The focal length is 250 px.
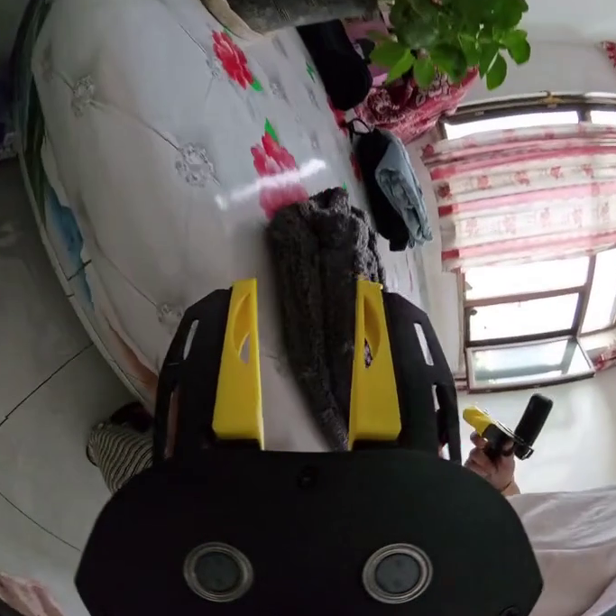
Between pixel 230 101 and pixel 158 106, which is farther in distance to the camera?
pixel 230 101

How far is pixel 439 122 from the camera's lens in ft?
4.228

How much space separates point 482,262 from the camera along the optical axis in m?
1.685

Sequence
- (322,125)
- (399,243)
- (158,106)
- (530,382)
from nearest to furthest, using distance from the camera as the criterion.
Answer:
(158,106), (322,125), (399,243), (530,382)

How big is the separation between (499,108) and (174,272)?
6.762 feet

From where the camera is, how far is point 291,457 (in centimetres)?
5.4

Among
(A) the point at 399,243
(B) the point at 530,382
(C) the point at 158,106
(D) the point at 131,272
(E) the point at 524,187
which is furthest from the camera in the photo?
(B) the point at 530,382

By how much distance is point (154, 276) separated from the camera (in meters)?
0.154

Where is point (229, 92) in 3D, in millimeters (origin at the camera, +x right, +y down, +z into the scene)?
(-74, -193, 171)

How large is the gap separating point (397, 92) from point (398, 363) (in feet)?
3.248

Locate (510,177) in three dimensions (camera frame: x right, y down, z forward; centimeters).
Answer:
(141.6, -86.8, 125.7)

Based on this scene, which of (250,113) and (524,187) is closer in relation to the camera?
(250,113)

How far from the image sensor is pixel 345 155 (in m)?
0.478

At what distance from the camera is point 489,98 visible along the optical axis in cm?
104.0

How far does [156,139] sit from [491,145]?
6.402 ft

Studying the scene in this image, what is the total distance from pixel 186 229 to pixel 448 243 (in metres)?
2.012

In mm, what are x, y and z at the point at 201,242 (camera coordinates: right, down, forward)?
(-73, -44, 161)

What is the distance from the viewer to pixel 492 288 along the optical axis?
1.991m

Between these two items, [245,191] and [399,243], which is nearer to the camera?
[245,191]

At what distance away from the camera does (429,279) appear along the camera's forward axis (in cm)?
199.9

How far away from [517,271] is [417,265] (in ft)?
3.401

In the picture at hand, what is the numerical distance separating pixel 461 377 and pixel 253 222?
2913mm

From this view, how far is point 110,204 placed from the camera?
0.129m
